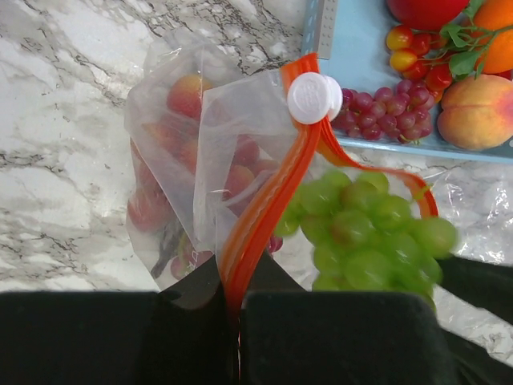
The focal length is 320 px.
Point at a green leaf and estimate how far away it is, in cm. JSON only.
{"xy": [462, 63], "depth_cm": 30.2}
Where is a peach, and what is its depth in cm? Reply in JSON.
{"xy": [476, 118], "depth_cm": 32.4}
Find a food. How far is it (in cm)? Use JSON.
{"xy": [369, 241], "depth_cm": 13.5}
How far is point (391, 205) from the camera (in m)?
0.14
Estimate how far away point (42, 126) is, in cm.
27.9
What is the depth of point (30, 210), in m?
0.29
